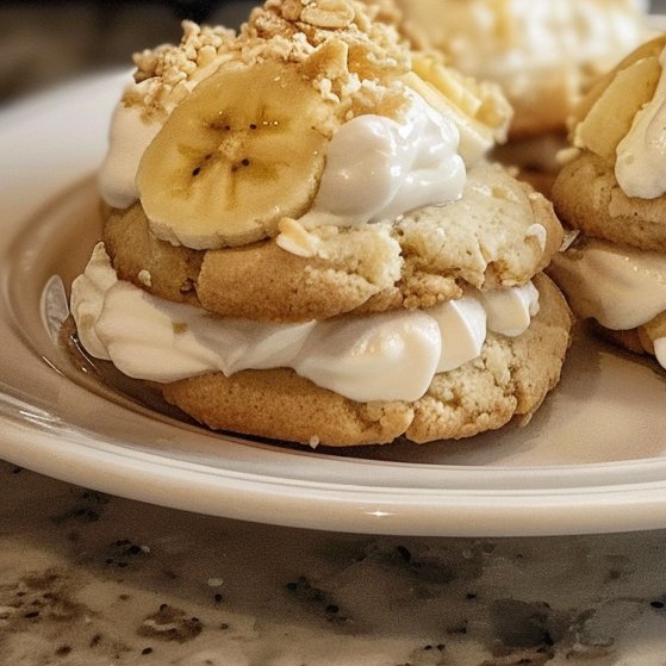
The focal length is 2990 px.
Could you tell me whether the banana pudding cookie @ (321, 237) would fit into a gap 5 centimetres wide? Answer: no
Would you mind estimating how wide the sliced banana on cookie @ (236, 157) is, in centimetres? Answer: 3.2 centimetres
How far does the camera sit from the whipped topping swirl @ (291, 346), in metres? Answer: 0.440 metres
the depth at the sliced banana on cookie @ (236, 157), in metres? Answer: 0.441 metres
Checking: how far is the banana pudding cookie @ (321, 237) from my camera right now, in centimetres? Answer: 43.4 centimetres
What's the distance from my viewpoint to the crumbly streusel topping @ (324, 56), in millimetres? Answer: 447 millimetres
